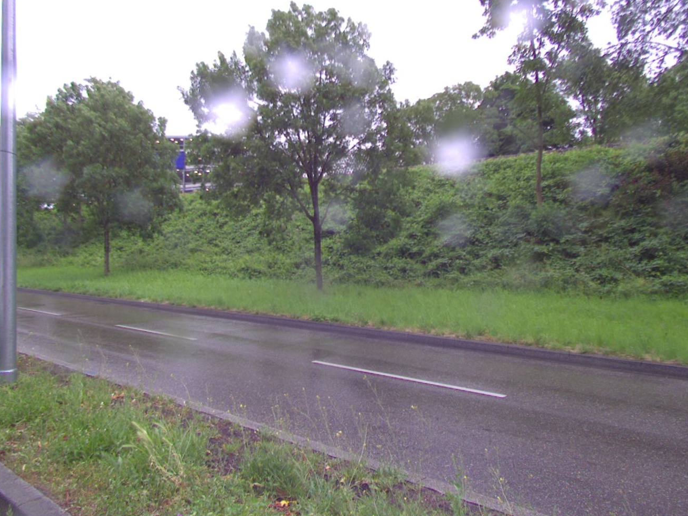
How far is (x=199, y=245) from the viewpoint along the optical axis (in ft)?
101

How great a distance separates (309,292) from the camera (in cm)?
1699

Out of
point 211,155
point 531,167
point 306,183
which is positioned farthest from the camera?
point 531,167

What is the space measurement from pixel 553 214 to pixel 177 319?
13.1 meters

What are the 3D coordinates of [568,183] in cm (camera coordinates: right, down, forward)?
(919, -299, 2197)

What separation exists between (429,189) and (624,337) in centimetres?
1749

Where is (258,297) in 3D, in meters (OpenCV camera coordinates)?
(-2.79, 1.26, 17.06)

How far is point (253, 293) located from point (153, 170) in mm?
11227

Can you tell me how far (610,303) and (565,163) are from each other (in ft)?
38.0

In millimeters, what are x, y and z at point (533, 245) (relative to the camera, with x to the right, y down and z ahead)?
(6513, -426, 18388)

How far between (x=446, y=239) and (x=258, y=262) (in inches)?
367

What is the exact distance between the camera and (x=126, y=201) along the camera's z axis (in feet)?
88.2

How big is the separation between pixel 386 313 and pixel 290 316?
2.41m

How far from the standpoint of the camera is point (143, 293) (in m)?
18.3

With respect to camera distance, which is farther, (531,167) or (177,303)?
(531,167)

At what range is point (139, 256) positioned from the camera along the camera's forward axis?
34059 millimetres

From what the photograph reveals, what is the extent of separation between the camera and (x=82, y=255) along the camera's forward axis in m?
36.8

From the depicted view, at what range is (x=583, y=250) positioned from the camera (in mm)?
16864

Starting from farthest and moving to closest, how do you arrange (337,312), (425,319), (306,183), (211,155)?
(306,183)
(211,155)
(337,312)
(425,319)

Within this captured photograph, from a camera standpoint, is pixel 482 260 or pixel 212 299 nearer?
pixel 212 299

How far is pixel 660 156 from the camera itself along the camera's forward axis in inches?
772

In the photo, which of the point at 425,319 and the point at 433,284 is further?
the point at 433,284

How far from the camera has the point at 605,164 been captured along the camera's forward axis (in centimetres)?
2160
